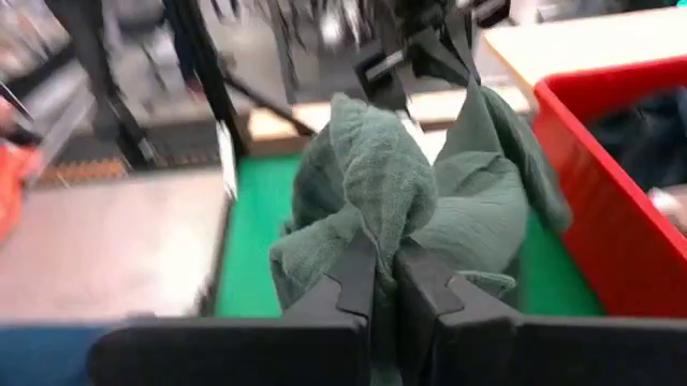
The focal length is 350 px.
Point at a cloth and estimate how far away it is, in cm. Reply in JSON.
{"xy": [640, 133], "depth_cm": 57.4}
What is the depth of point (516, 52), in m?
1.03
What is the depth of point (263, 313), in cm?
58.2
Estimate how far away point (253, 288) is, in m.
0.62
